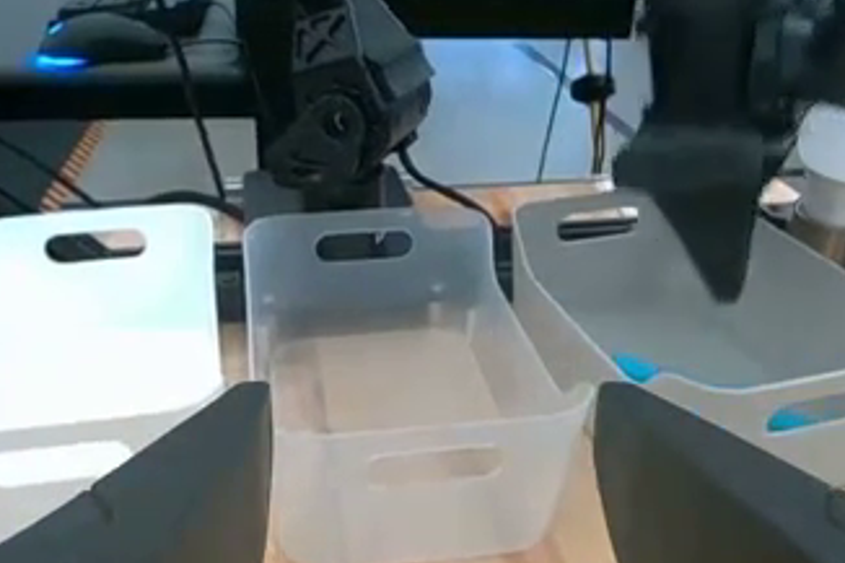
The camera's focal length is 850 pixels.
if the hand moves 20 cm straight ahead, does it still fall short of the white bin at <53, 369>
yes

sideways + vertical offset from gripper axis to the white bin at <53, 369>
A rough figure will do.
It's 19 cm left and 16 cm down.

